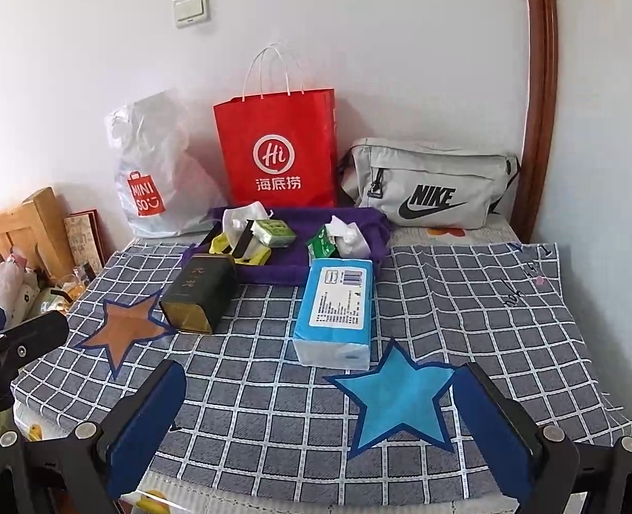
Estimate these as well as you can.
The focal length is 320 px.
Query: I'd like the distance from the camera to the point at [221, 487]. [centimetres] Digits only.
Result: 25.4
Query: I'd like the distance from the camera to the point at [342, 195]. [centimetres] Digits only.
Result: 70.3
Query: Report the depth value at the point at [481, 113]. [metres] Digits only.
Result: 0.632
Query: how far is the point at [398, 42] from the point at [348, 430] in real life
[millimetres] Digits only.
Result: 725
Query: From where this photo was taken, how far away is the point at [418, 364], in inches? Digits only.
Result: 14.6
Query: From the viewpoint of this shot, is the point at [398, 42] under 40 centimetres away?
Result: no
